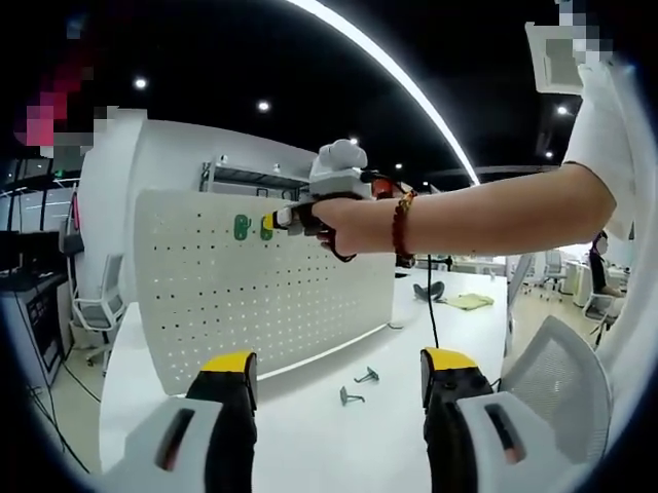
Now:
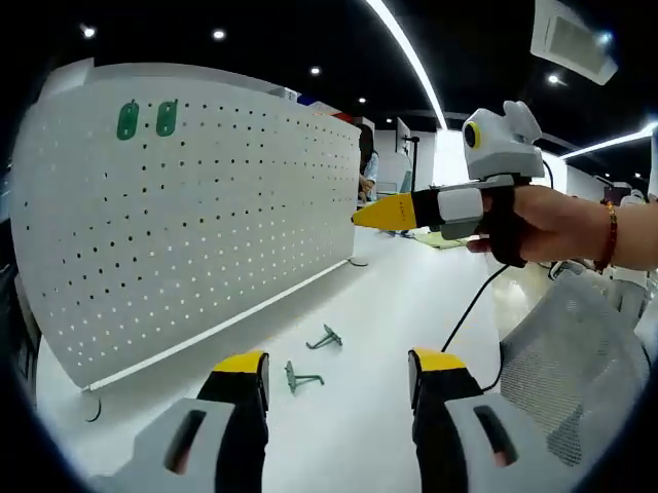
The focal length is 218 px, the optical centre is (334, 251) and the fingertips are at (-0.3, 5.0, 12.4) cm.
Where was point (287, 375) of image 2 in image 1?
[340, 395]
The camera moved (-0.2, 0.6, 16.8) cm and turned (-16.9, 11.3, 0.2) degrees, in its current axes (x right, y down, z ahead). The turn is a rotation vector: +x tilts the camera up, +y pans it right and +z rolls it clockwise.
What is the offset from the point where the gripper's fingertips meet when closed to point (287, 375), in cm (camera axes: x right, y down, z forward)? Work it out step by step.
In image 1: (340, 395)
Lens distortion: too large to triangulate
Estimated depth ≈ 23.3 cm
Right of the camera ≈ -5.9 cm
Down from the camera ≈ 15.3 cm
Offset = (right, down, depth) - fingertips = (-5.9, 15.3, 23.3) - (-0.3, 5.0, 12.4) = (-5.6, 10.3, 10.9) cm
Would the fingertips close on that exact spot? no
